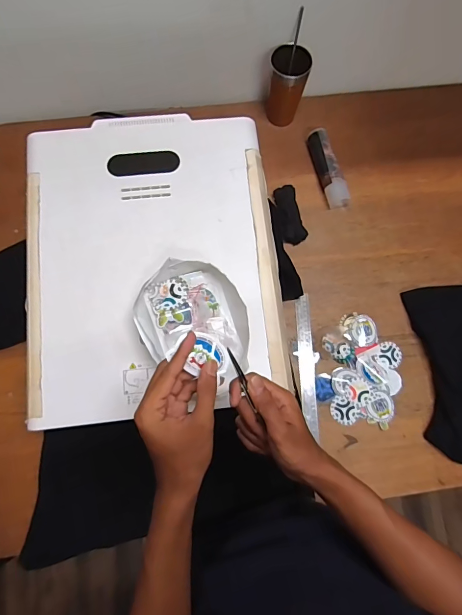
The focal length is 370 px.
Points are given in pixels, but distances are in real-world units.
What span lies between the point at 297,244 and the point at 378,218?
0.639 ft

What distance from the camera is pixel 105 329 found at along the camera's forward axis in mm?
573

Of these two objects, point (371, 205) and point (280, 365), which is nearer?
point (280, 365)

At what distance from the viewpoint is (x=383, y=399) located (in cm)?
71.5

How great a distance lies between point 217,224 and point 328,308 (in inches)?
11.93

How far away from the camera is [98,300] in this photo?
582 mm

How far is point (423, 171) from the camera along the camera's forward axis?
855 millimetres

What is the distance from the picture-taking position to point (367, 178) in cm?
83.9

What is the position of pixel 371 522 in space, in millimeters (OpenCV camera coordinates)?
(149, 229, 385)

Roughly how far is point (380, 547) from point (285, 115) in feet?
2.66

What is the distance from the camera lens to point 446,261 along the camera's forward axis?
801mm

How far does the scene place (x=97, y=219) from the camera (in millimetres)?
611

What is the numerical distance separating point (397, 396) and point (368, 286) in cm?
23.1

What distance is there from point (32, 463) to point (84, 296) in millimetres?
375

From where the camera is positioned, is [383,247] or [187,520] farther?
[383,247]

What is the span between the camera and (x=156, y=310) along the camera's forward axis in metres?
0.56

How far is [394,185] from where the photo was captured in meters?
0.84

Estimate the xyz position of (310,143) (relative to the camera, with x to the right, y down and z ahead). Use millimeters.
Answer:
(179, -371, 828)

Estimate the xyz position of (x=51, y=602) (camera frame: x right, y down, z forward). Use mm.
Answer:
(-636, 1047, 1285)

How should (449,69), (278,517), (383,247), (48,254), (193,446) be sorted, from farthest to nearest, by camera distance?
(449,69) > (383,247) > (48,254) > (278,517) > (193,446)

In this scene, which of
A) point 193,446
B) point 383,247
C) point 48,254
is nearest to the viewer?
point 193,446

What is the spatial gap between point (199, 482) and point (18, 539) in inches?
20.79

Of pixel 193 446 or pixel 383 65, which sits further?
pixel 383 65
